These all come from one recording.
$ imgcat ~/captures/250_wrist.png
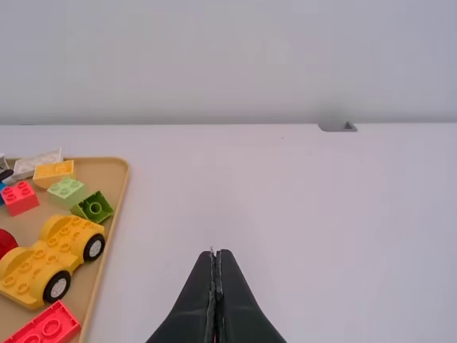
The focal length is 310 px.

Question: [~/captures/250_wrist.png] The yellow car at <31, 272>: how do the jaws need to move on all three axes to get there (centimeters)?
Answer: left: 16.2 centimetres; down: 14.3 centimetres; forward: 13.1 centimetres

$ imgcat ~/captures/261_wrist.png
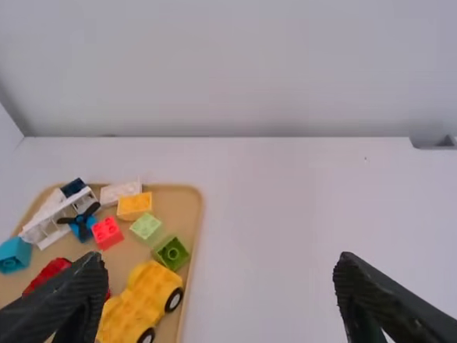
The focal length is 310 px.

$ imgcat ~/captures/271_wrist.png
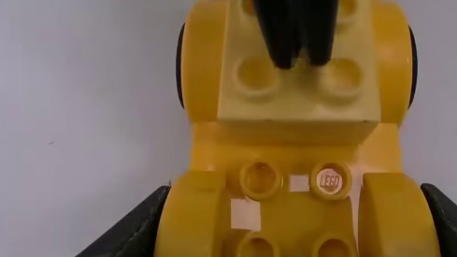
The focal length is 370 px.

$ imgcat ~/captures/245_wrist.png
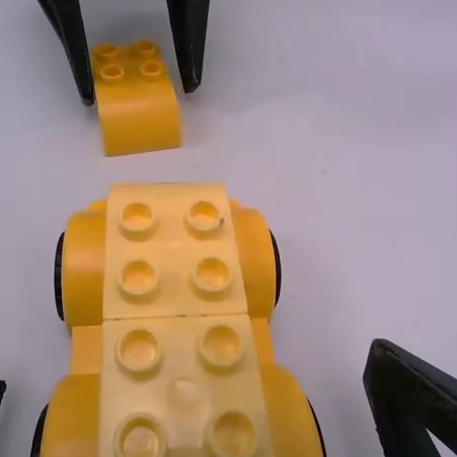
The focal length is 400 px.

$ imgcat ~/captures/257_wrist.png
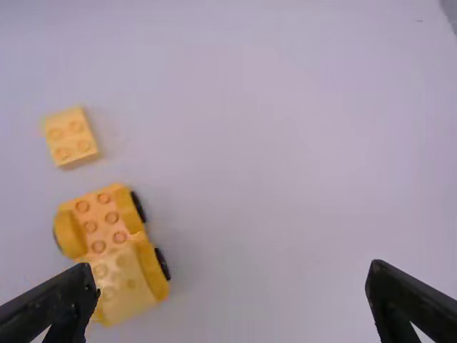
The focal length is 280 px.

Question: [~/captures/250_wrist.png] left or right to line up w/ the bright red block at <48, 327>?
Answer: left

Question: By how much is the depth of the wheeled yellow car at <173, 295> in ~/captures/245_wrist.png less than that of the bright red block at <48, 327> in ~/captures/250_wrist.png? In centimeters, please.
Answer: 15.9 centimetres

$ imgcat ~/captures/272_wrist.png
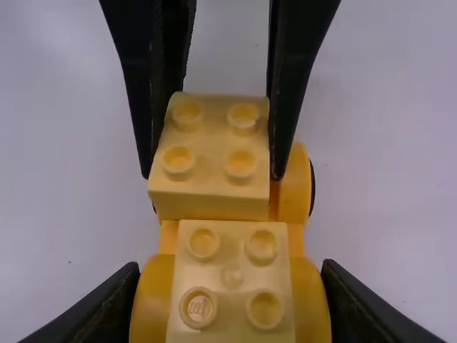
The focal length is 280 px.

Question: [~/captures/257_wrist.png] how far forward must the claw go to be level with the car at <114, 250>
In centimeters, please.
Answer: 8.1 centimetres

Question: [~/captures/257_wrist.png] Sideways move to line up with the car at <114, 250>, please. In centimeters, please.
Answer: left: 8.1 centimetres

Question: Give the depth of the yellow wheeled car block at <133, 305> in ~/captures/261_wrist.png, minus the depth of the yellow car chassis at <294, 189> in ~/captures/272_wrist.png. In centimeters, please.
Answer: 22.5 centimetres

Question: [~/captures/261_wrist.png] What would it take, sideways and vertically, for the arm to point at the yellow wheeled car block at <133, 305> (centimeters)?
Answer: left: 8.9 centimetres; down: 21.0 centimetres

